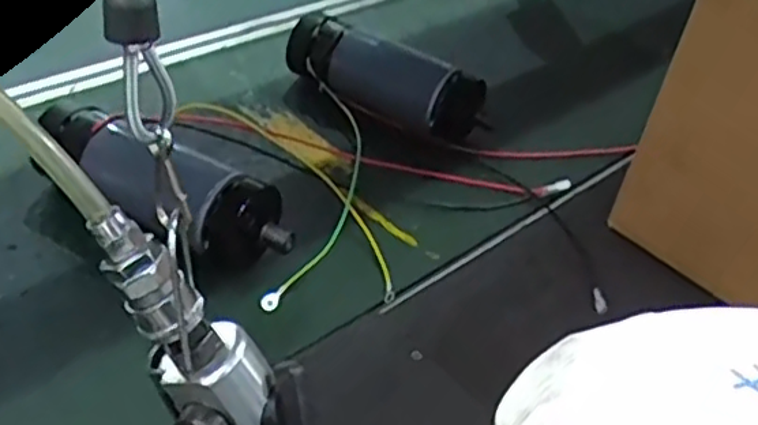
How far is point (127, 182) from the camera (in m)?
0.584
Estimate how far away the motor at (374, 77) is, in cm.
81.2
